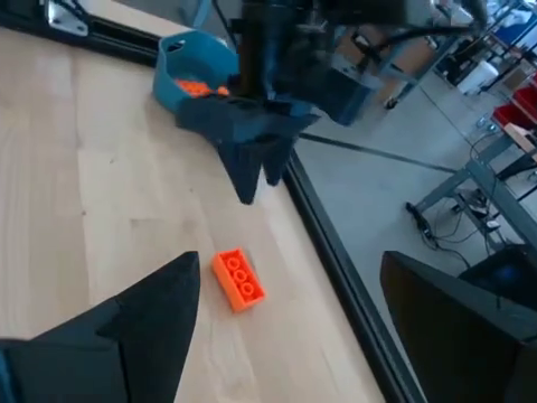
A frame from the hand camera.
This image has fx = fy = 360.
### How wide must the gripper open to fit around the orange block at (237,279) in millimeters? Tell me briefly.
From the image, the width of the orange block at (237,279) is estimated at 39 millimetres.

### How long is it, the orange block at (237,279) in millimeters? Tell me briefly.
The longest side of the orange block at (237,279) is approximately 64 millimetres.

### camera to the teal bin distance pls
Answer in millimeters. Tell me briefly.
The teal bin is at a depth of 590 millimetres.

